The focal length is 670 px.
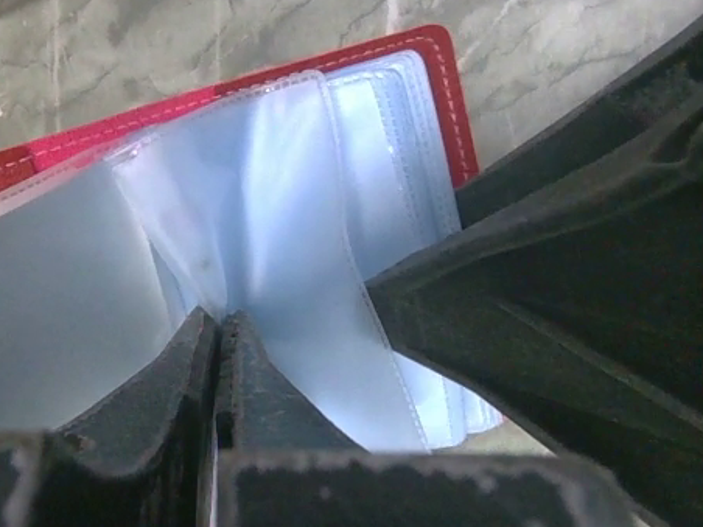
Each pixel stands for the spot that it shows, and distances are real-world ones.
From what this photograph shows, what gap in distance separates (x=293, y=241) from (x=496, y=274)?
1.76 inches

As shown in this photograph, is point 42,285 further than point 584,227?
Yes

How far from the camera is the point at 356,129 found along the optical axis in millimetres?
145

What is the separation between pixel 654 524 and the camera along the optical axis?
0.363ft

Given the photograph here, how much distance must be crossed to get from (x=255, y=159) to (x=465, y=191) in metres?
0.048

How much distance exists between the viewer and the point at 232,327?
12.8 cm

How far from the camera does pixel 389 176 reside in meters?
0.148

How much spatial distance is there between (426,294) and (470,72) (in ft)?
0.229

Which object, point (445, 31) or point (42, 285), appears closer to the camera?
point (42, 285)

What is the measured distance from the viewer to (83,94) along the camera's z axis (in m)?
0.138

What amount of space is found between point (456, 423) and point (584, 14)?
107mm

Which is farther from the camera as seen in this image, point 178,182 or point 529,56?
point 529,56

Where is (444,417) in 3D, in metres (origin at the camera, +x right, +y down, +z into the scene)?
(0.021, 0.037, 0.168)

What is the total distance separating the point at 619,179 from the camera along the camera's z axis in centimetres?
9.1

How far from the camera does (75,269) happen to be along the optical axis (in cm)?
13.1

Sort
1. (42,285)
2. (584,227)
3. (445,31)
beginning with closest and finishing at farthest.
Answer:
(584,227) < (42,285) < (445,31)

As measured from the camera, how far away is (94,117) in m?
0.140

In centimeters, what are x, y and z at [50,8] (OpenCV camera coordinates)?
(-6.3, -5.4, 13.1)

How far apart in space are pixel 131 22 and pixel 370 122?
56mm

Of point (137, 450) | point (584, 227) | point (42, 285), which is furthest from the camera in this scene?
point (42, 285)

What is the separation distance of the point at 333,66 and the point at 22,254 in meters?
0.079

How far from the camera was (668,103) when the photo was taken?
12.3 cm

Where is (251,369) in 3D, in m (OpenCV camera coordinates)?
(-0.016, 0.016, 0.103)
